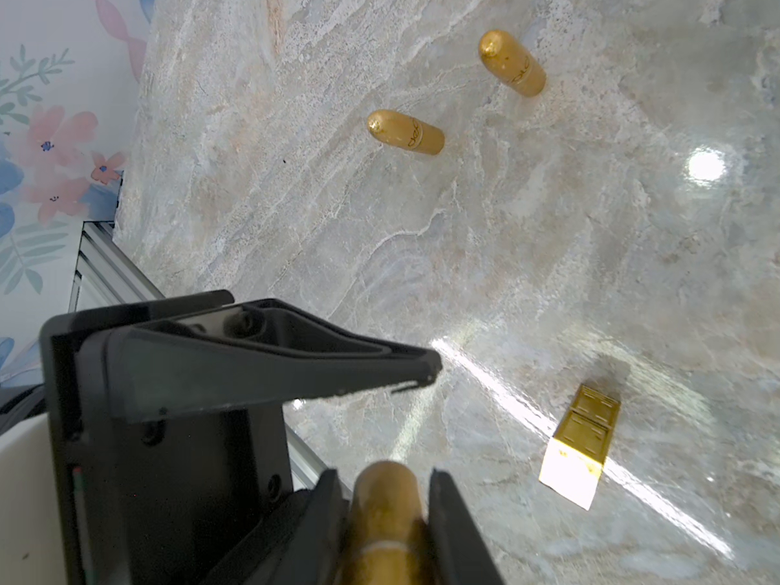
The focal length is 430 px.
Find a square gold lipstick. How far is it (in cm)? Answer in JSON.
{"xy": [582, 441], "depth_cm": 20.3}
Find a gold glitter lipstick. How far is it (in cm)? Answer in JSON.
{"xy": [386, 522], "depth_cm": 7.9}
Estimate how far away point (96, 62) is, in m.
0.516
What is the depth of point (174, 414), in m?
0.106
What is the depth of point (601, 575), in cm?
25.9
